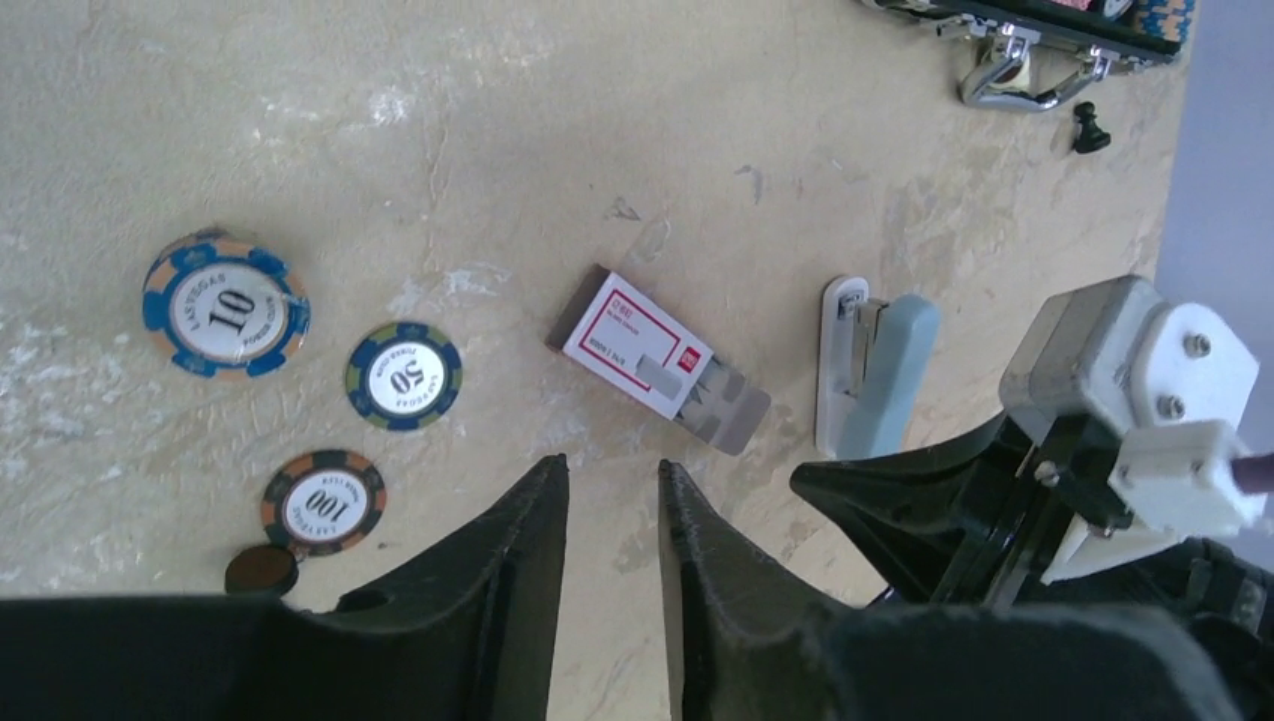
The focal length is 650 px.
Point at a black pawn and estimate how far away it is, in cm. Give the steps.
Pixel: (1094, 138)
Opposite edges: (1092, 102), (1092, 152)
Size in pixels = 152 − 102 = 50 px
Physical size ≈ 3.2 cm
Distance from the camera = focal length × physical size ÷ size in pixels = 650 × 3.2 ÷ 50 = 41.6 cm
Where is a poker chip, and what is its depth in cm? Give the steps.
Pixel: (404, 374)
Opposite edges: (346, 376), (461, 376)
Size in pixels = 461 − 346 = 115 px
Physical size ≈ 3.9 cm
Distance from the camera = focal length × physical size ÷ size in pixels = 650 × 3.9 ÷ 115 = 22.0 cm
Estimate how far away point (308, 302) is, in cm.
20.4
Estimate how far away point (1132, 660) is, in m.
0.03
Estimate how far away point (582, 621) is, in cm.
31.2
